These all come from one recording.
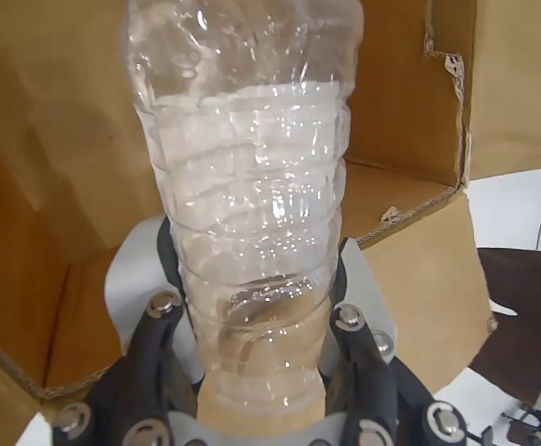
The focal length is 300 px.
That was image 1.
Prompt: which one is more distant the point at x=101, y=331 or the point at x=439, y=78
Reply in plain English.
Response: The point at x=439, y=78 is more distant.

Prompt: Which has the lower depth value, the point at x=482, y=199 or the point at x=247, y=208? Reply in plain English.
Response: The point at x=247, y=208 is the nearer one.

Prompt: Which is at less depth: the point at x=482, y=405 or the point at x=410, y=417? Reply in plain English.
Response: Going with the point at x=410, y=417.

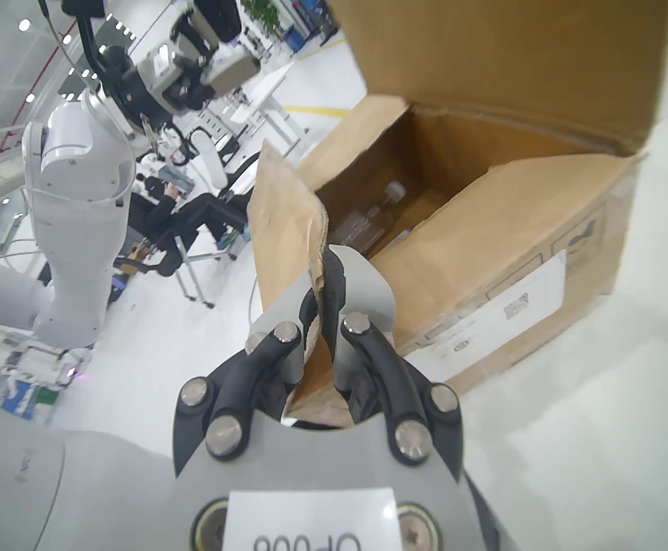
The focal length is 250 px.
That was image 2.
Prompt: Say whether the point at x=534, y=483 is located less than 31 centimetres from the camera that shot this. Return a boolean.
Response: true

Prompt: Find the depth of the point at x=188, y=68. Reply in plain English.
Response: Depth: 21.5 centimetres.

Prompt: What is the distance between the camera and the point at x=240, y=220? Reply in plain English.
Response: It's about 209.5 centimetres away.

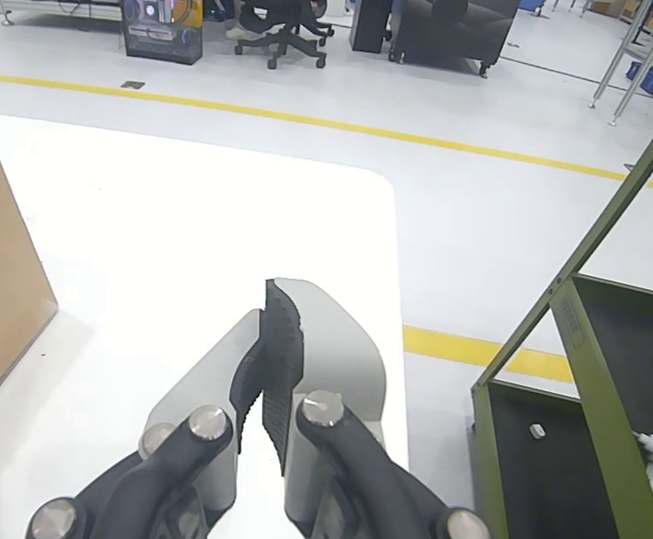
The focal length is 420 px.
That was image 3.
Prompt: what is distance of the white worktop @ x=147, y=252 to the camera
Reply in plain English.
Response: Its depth is about 41.3 centimetres.

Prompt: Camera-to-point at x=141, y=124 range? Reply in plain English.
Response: It's roughly 199.8 centimetres from the lens.

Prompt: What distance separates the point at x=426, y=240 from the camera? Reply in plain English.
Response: 162.1 centimetres, roughly.

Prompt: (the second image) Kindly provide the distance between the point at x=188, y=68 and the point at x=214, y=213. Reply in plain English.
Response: Around 196.2 centimetres, point to point.

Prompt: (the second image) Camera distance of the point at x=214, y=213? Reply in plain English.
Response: Approximately 200.2 centimetres.

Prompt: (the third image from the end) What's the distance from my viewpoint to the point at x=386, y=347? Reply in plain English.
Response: 8.6 centimetres or so.

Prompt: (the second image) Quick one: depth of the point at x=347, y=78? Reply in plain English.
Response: About 271.2 centimetres.

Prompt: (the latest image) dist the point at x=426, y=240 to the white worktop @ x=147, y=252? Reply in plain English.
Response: That's roughly 132.6 centimetres.

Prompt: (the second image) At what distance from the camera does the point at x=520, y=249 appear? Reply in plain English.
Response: 12.6 centimetres from the camera.

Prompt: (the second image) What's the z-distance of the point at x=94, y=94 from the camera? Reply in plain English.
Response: 22.7 centimetres or so.

